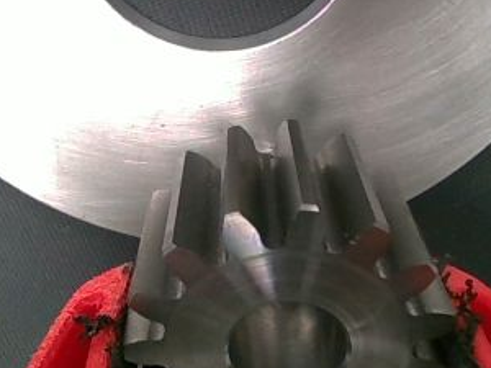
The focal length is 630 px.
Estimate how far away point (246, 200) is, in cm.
7.8
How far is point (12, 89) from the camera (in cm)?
11.6
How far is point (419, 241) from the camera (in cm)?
8.0
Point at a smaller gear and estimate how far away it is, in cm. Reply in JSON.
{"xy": [283, 306], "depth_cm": 8.2}
